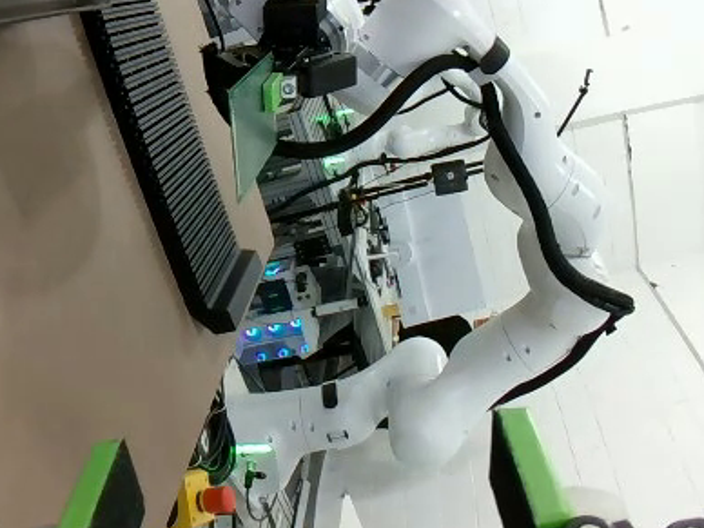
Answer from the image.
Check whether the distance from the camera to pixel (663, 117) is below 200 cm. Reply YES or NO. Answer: NO
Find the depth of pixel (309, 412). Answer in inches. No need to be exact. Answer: 41 in
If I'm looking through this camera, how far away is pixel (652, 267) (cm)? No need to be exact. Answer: 493 cm
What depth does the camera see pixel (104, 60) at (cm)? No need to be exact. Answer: 64 cm
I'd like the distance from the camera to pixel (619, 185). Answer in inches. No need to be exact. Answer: 182 in
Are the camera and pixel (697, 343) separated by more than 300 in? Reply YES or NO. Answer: NO
